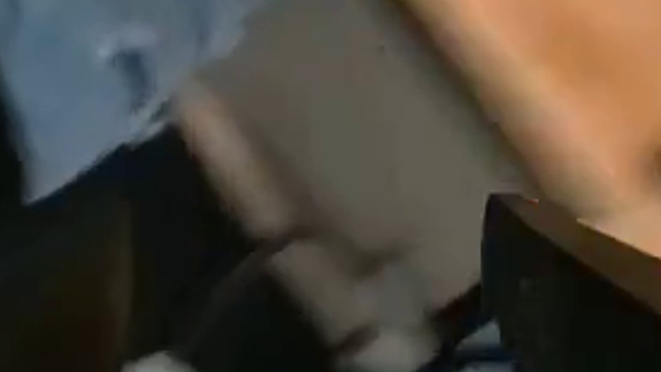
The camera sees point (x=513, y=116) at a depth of twenty-nine centimetres.
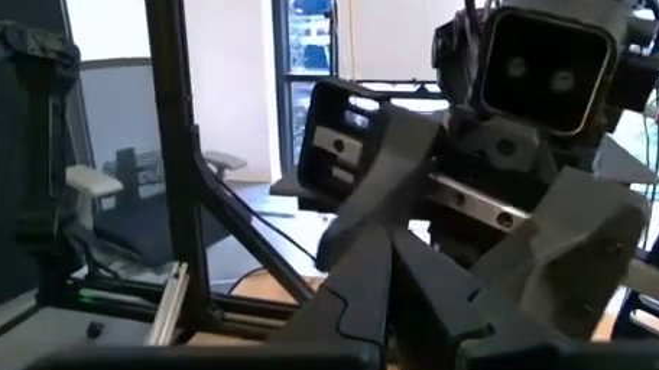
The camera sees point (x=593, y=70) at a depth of seventeen centimetres.
